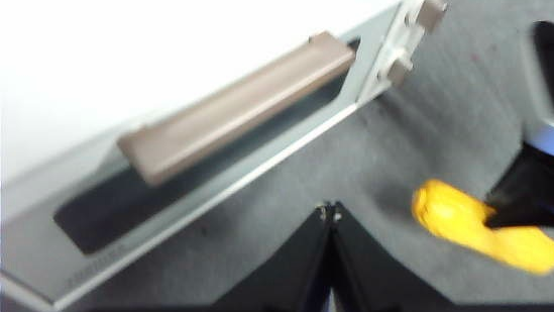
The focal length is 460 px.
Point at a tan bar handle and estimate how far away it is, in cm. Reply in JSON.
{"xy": [159, 149], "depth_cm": 21.8}
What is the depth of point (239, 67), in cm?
24.3
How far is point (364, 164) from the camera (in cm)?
45.7
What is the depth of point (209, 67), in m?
0.236
